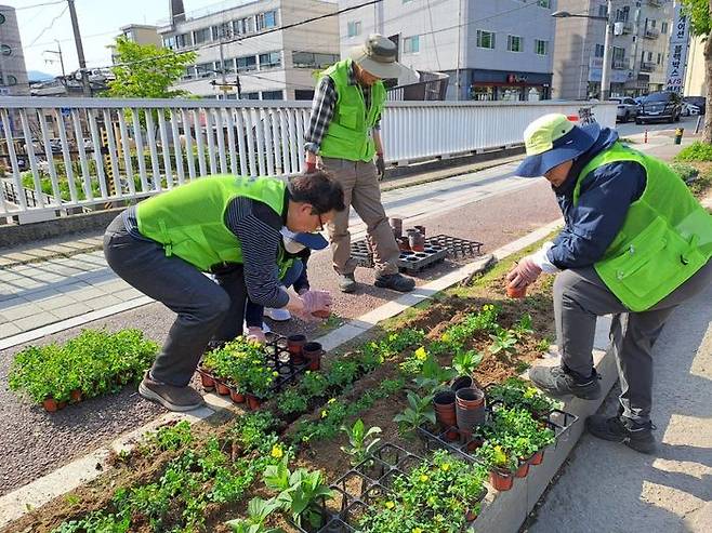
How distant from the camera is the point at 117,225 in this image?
2.71m

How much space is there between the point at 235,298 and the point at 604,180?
2.09 m

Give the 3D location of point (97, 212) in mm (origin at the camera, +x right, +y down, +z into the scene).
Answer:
(-3209, -673, 6562)

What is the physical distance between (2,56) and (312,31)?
99.5ft

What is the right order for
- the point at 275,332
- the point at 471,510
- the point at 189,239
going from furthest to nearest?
1. the point at 275,332
2. the point at 189,239
3. the point at 471,510

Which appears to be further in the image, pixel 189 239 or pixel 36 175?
pixel 36 175

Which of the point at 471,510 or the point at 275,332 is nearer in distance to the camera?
the point at 471,510

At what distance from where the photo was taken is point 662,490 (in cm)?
245

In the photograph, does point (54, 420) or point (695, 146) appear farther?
point (695, 146)

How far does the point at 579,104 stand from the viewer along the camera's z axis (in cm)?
1822

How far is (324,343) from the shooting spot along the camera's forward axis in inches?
139

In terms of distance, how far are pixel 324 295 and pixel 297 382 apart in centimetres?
51

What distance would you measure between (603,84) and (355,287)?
2075 centimetres

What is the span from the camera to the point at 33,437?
102 inches

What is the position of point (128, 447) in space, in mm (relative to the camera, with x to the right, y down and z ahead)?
(-1065, 845, 2467)

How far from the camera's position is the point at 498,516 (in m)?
2.08

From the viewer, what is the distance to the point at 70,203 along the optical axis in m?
6.19

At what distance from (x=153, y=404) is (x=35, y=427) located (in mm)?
559

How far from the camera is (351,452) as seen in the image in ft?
7.35

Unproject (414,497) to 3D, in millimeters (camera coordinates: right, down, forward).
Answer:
(217, 852, 1942)

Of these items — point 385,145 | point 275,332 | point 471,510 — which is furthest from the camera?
point 385,145

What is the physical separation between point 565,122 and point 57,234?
5.92 meters

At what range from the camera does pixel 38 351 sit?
2967mm
